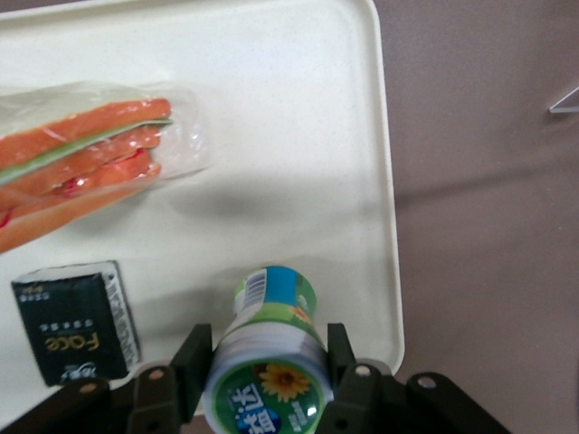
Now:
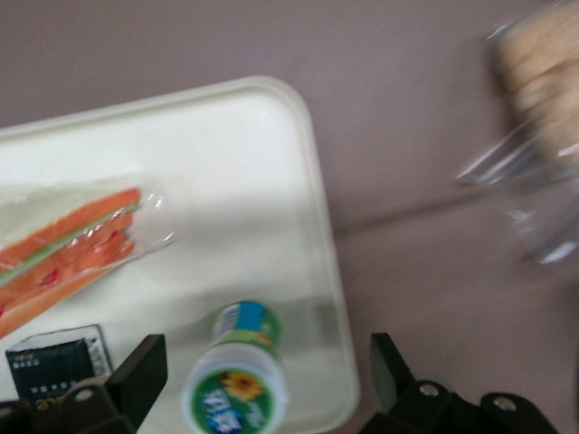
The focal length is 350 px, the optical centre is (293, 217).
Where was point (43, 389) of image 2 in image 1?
[54, 326]
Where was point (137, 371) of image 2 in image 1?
on the gripper
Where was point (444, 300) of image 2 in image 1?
[510, 255]
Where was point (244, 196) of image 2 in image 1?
[293, 118]
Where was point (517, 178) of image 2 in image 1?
out of view
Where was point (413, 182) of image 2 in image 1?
[492, 113]
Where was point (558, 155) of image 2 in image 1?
out of view
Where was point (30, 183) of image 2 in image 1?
[40, 87]
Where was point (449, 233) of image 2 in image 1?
[525, 177]
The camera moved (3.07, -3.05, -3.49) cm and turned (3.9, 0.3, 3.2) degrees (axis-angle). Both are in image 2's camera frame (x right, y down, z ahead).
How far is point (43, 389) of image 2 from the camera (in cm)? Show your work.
Match in image 1: (54, 326)
Lens distortion: small
Corrected for the turn = (54, 326) rotated by (-3.9, -0.3, -3.2) degrees = (52, 367)
Disparity in y = 367 - 389 = -22 px
Pixels from centre = 367 - 217 = 150 px
Depth = (focal length · move down - pixels from centre · move ahead) / disparity = (350 · (-3.05) - 150 · (-3.49)) / (-22) = (-1067.5 - (-523.5)) / (-22) = -544 / (-22) = 24.7 cm
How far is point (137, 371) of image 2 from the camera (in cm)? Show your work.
Match in image 1: it moves with the camera, so can't triangulate
Depth ≈ 11.2 cm
